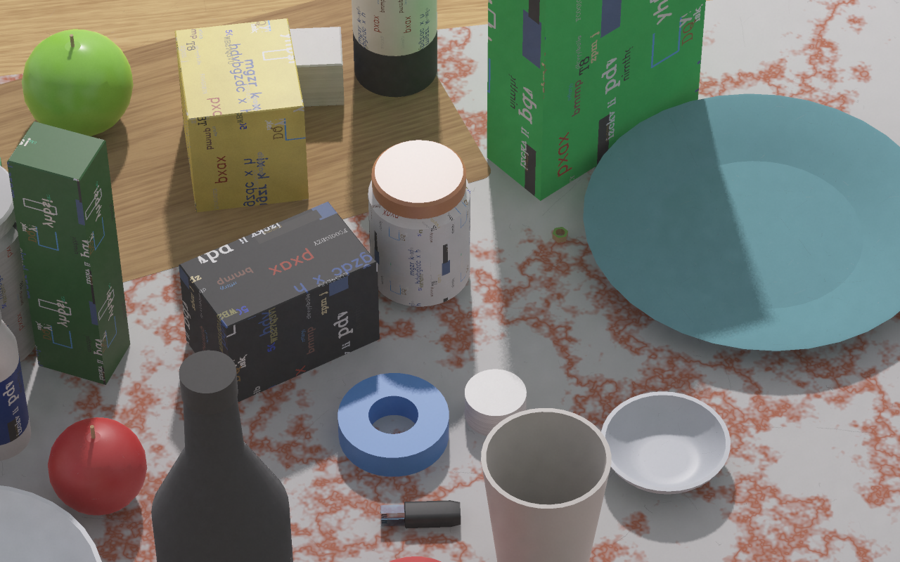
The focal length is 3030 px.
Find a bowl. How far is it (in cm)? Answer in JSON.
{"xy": [666, 442], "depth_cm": 193.5}
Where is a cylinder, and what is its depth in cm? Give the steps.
Location: (493, 399)
Edges: (465, 416), (520, 379)
Size in the image = √((520 - 465)² + (416 - 379)²) = 66 px
Physical size ≈ 4.3 cm
Depth = focal length · physical size / size in the image = 3030 · 4.3 / 66 = 197.4 cm
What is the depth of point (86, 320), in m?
1.932
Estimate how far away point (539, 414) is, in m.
1.816
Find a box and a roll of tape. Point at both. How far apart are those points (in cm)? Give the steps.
Box: at (242, 114), depth ≈ 202.0 cm
Roll of tape: at (397, 447), depth ≈ 191.4 cm
Offset in the image plane ≈ 24.0 cm
Depth offset = 202.0 - 191.4 = 10.6 cm
Total distance = √(offset in the image plane² + depth offset²) = √(24.0² + 10.6²) = 26.2 cm
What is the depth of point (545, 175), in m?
2.072
